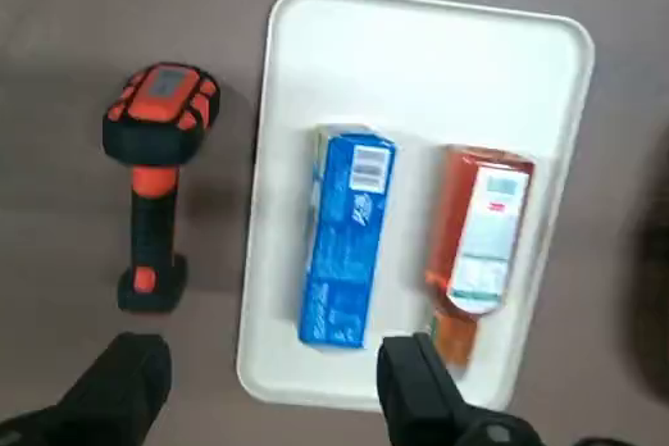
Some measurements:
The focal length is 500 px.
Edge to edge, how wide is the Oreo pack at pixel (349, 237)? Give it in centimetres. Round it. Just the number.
5
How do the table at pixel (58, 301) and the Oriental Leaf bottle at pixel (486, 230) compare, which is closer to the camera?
Oriental Leaf bottle
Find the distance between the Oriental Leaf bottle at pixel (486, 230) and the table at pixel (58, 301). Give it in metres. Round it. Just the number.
0.39
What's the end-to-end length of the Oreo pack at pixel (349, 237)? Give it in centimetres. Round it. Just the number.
18
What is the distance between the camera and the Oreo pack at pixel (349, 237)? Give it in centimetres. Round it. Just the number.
39
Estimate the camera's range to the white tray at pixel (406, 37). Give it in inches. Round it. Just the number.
16
